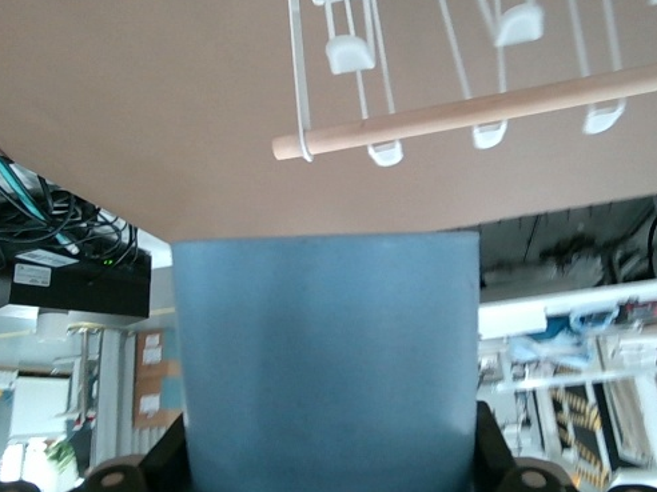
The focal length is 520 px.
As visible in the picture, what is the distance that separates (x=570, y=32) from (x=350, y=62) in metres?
0.328

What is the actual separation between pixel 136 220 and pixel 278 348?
0.770 metres

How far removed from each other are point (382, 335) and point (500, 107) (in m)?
0.200

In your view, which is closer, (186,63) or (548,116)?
(186,63)

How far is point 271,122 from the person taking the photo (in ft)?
1.894

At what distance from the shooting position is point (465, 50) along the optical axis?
0.477 metres

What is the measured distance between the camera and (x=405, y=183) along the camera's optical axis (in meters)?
0.753

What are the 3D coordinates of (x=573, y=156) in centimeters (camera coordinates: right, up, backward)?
(34.8, 12.7, -70.6)

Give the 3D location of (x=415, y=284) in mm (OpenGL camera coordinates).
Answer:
(18, -8, -103)

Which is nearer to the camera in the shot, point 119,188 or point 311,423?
point 311,423

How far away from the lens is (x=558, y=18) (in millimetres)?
441

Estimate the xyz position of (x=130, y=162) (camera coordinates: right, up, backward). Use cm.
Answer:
(-23.8, 10.1, -64.2)

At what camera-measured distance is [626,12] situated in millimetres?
437

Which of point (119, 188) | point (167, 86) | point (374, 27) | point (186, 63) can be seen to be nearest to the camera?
point (374, 27)

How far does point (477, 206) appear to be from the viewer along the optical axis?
2.818 ft

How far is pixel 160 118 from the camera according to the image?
557 millimetres

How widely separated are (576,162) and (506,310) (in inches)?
50.72

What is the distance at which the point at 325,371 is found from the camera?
0.324 feet

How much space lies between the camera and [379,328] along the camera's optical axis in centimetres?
9.9

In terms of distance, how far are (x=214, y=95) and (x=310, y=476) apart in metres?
0.481

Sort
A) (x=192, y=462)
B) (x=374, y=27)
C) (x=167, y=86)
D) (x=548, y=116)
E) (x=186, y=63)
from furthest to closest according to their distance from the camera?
(x=548, y=116) > (x=167, y=86) > (x=186, y=63) > (x=374, y=27) > (x=192, y=462)

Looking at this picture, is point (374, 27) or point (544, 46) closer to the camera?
point (374, 27)

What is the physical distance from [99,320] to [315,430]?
36.44 inches
